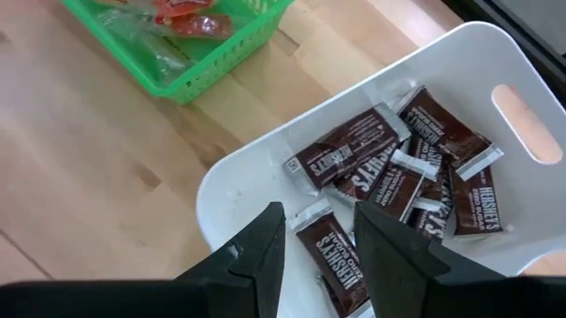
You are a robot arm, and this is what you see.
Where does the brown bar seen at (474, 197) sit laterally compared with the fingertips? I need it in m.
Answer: 0.113 to the right
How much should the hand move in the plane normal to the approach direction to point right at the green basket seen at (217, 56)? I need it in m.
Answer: 0.056 to the left, 0.053 up
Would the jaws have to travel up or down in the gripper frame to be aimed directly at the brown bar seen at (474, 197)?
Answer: down
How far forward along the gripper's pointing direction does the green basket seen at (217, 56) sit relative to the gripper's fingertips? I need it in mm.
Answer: 85
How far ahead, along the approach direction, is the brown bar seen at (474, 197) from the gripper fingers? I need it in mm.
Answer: 95
